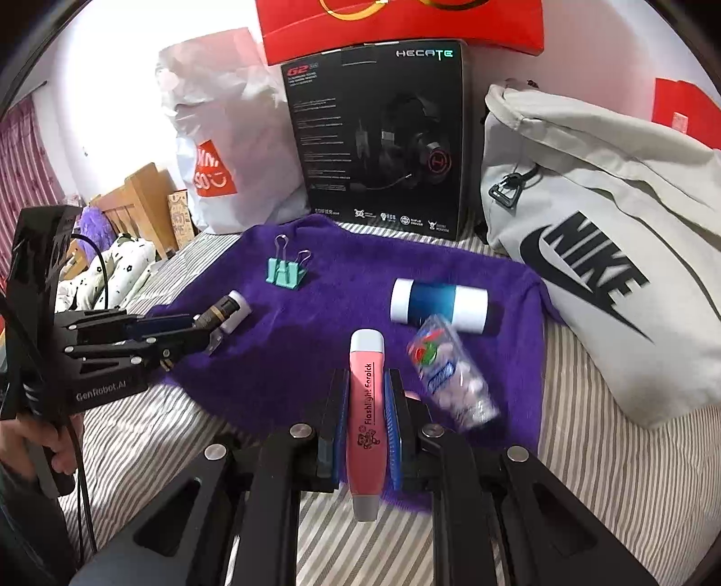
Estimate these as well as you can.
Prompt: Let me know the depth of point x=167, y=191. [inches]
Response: 25.8 inches

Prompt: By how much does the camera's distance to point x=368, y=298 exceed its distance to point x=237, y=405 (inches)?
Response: 2.5 inches

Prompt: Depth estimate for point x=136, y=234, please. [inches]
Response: 36.5 inches

